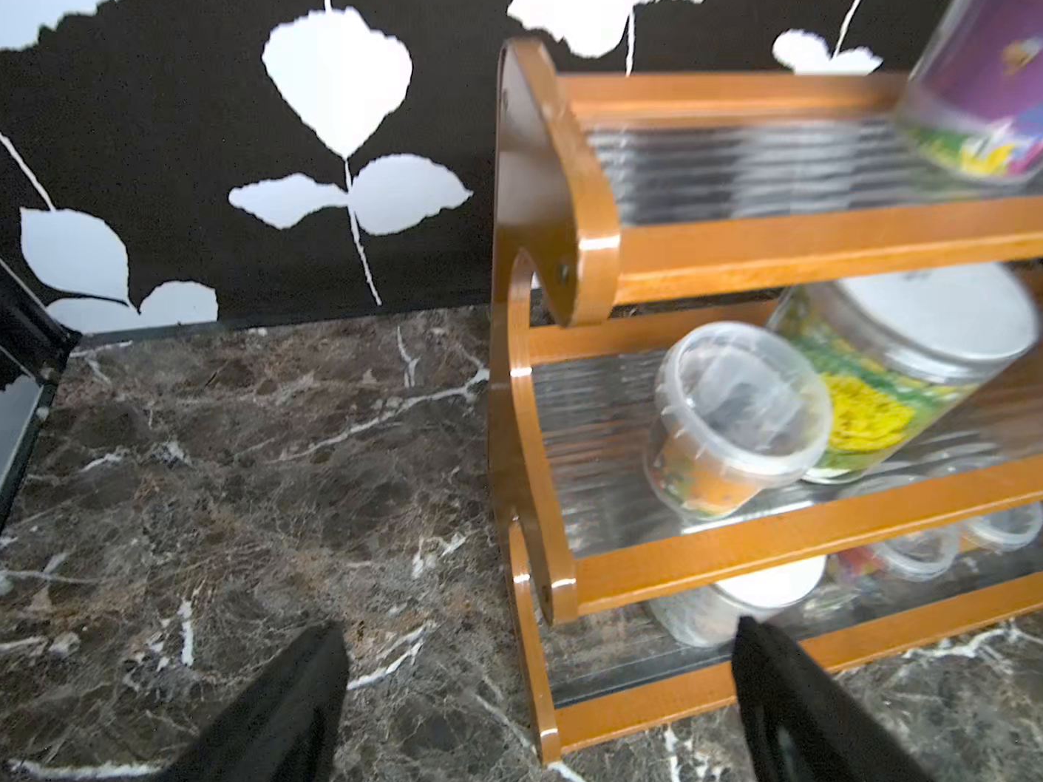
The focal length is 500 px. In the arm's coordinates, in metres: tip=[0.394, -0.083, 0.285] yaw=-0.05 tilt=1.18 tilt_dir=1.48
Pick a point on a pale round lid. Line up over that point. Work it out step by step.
Pale round lid: at (783, 585)
Spot straight below the gripper: (502, 764)
Error right in the picture ≈ 0.139 m
Error up in the picture ≈ 0.062 m
Picture right, in the arm's axes = (cos(yaw), sin(yaw)) = (cos(-0.05), sin(-0.05)) = (0.999, -0.050)
Picture up, in the arm's axes = (-sin(yaw), cos(yaw)) = (0.050, 0.999)
Move = error right × picture right + error up × picture up = 0.139 × (0.999, -0.050) + 0.062 × (0.050, 0.999) = (0.142, 0.055) m
Target = tip + move = (0.394, -0.083) + (0.142, 0.055) = (0.536, -0.028) m
Length of the move = √(0.142² + 0.055²) = 0.152 m
Lined up already (within 0.02 m)? 0.152 ≥ 0.02, so no
